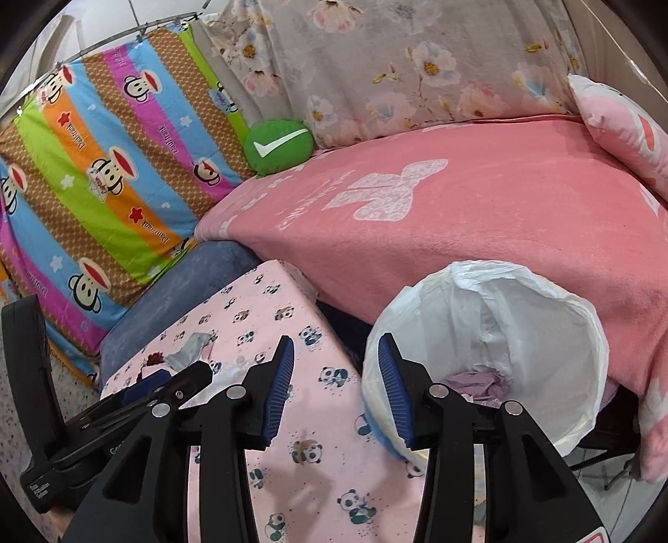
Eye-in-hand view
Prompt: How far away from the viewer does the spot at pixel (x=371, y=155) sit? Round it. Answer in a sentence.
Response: The spot at pixel (x=371, y=155) appears at a camera distance of 75 cm.

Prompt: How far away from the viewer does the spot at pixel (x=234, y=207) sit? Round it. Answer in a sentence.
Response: The spot at pixel (x=234, y=207) appears at a camera distance of 94 cm.

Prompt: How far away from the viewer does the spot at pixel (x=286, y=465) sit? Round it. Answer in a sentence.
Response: The spot at pixel (x=286, y=465) appears at a camera distance of 21 cm.

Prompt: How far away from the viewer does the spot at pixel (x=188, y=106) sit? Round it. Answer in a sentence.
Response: The spot at pixel (x=188, y=106) appears at a camera distance of 84 cm.

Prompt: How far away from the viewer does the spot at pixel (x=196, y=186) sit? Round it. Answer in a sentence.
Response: The spot at pixel (x=196, y=186) appears at a camera distance of 98 cm.

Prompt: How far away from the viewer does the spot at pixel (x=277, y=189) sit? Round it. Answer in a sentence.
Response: The spot at pixel (x=277, y=189) appears at a camera distance of 86 cm.

